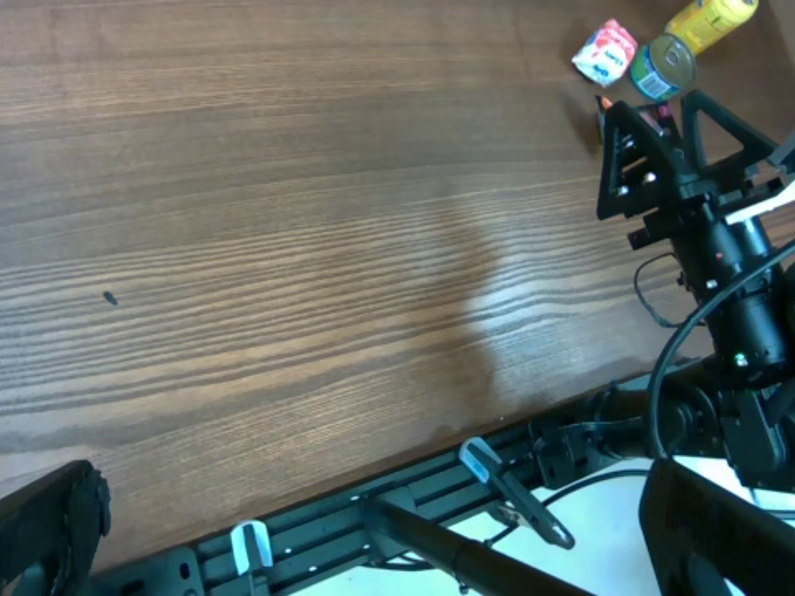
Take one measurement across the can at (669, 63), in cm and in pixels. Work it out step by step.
Physical size ≈ 7.6 cm
Endpoints: (637, 87), (688, 50)
Size in the image = sqrt((688 - 637)^2 + (87 - 50)^2) = 63 px
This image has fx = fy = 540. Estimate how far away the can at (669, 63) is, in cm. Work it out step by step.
Depth = focal length * physical size / size in the image = 540 * 7.6 / 63 = 65.1 cm
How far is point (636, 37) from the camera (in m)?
0.681
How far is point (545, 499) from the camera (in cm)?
50.4
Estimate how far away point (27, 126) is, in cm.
42.9
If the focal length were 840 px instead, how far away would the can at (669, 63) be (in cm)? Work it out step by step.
Depth = focal length * physical size / size in the image = 840 * 7.6 / 63 = 101.3 cm
